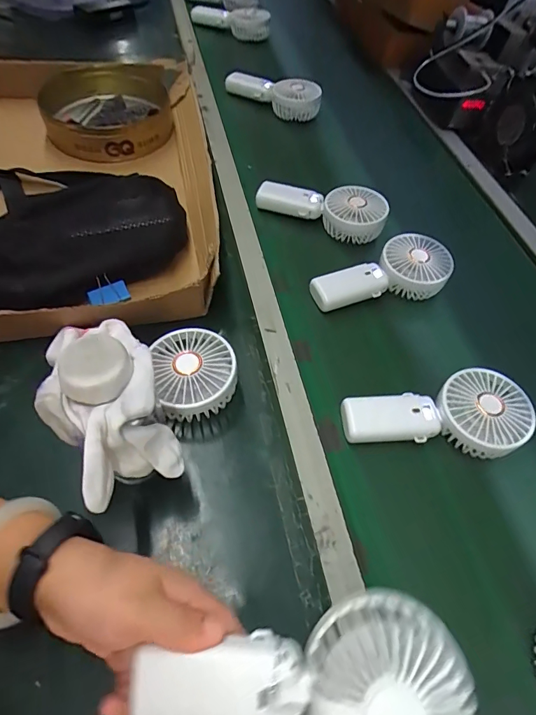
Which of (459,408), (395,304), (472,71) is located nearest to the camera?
(459,408)

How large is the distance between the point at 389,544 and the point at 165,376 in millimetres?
263

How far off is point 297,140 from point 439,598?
727mm

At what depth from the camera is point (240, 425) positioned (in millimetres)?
396

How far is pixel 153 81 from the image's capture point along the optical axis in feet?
2.238

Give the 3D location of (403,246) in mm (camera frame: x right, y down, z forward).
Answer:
(173, -142, 527)

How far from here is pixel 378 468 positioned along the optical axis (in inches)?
16.10

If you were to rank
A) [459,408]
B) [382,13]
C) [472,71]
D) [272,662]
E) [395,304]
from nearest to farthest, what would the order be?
[272,662] < [459,408] < [395,304] < [472,71] < [382,13]

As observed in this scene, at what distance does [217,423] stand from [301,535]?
0.418 ft

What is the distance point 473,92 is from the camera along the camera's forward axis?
0.727 meters

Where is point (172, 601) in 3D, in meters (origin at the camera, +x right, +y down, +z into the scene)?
(-0.055, 0.141, 0.239)

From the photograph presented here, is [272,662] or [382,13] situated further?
[382,13]

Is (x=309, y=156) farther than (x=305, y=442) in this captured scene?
Yes

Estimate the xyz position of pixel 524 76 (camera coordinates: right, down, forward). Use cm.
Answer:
(43.0, -47.0, 69.2)

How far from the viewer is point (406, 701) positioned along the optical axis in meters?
0.212

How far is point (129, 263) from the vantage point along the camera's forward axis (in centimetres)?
43.6

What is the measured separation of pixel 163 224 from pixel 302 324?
0.200 metres

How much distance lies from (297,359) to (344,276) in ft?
0.419

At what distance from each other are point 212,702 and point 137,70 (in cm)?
76.7

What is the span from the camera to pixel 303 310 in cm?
50.5

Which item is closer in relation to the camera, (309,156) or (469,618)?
(469,618)

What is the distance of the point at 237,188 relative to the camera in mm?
643

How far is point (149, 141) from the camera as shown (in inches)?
23.91
